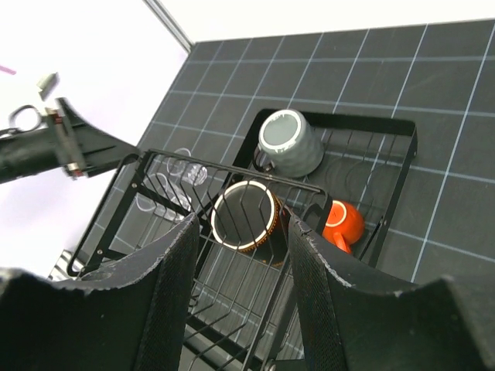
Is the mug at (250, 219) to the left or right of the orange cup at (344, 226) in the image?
Left
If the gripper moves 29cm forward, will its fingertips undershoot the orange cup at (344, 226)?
No
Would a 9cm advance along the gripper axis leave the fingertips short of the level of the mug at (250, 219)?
Yes
